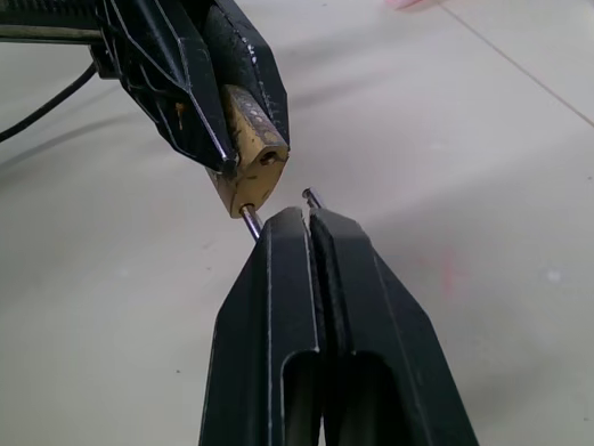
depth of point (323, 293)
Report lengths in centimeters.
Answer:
~7 centimeters
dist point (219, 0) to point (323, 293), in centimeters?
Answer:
~10 centimeters
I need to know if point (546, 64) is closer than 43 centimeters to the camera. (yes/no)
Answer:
yes
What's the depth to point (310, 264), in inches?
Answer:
~3 inches
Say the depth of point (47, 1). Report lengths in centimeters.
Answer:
~13 centimeters
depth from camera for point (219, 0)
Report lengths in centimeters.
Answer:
~13 centimeters
